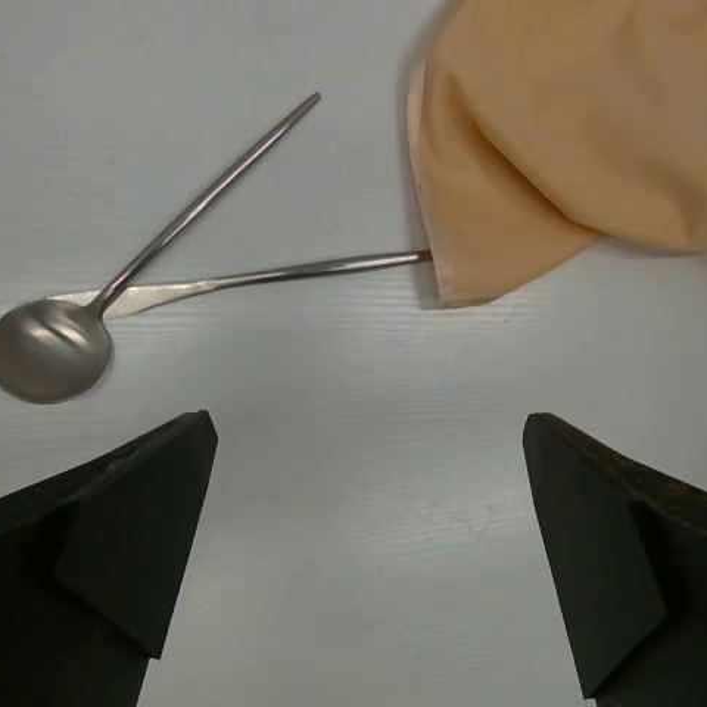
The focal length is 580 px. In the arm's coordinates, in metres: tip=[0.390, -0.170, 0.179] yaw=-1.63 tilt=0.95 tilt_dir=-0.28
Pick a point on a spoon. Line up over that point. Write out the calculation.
Spoon: at (47, 351)
Where the gripper would land: (288, 399)
Gap right in the image ≈ -0.112 m
Gap up in the image ≈ 0.024 m
Image right, in the arm's axes = (cos(yaw), sin(yaw)) = (cos(-1.63), sin(-1.63)) = (-0.059, -0.998)
Image up, in the arm's axes = (-sin(yaw), cos(yaw)) = (0.998, -0.059)
Move = gap right * image right + gap up * image up = -0.112 * (-0.059, -0.998) + 0.024 * (0.998, -0.059) = (0.031, 0.110) m
Target = tip + move = (0.390, -0.170) + (0.031, 0.110) = (0.421, -0.060) m
Distance to move = sqrt(0.031^2 + 0.110^2) = 0.114 m
Lined up already (within 0.02 m)? 0.114 >= 0.02, so no
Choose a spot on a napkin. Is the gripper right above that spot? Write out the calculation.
Napkin: at (622, 118)
Where the gripper would land: (288, 399)
Gap right in the image ≈ 0.202 m
Gap up in the image ≈ 0.169 m
Image right, in the arm's axes = (cos(yaw), sin(yaw)) = (cos(-1.63), sin(-1.63)) = (-0.059, -0.998)
Image up, in the arm's axes = (-sin(yaw), cos(yaw)) = (0.998, -0.059)
Move = gap right * image right + gap up * image up = 0.202 * (-0.059, -0.998) + 0.169 * (0.998, -0.059) = (0.157, -0.212) m
Target = tip + move = (0.390, -0.170) + (0.157, -0.212) = (0.547, -0.382) m
Distance to move = sqrt(0.157^2 + (-0.212)^2) = 0.264 m
Lined up (within 0.02 m)? 0.264 >= 0.02, so no
